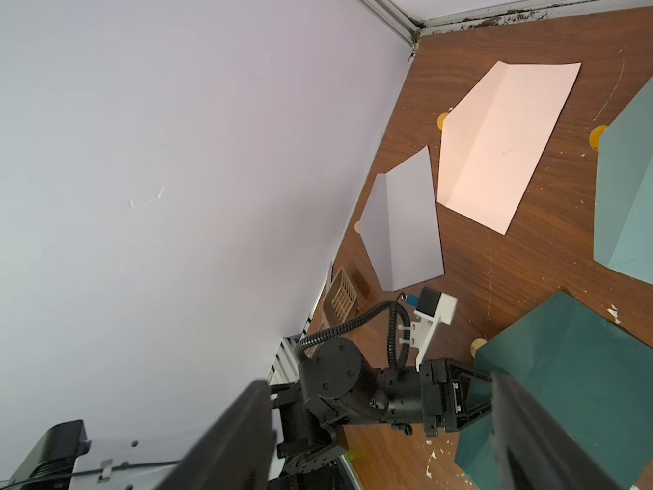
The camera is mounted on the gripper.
Operator: How far across, left or right, is the small yellowish seal located at x=476, y=345 from the jaws in inches? Just the number. Use signs: + is right.
Robot: 5.6
Operator: Does the TCP fall short of the small yellowish seal located at x=476, y=345 after 20 in along its heading?
Robot: no
